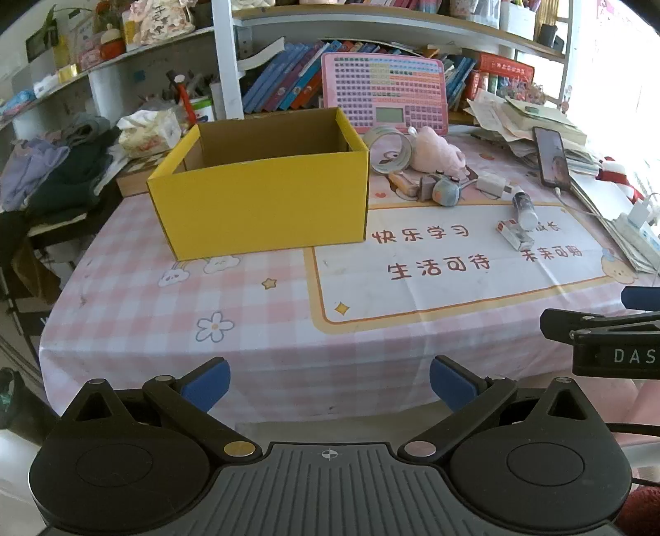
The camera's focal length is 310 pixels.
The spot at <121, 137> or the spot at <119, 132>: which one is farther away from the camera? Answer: spot at <119, 132>
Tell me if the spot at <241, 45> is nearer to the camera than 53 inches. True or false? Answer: true
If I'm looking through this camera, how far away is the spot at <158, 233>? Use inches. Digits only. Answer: 15.9
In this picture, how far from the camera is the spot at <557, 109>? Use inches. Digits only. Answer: 25.0
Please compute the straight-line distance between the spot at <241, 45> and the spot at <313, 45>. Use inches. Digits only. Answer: 10.9
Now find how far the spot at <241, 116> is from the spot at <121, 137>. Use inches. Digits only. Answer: 11.4
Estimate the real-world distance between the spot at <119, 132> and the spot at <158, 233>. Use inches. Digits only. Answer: 16.2
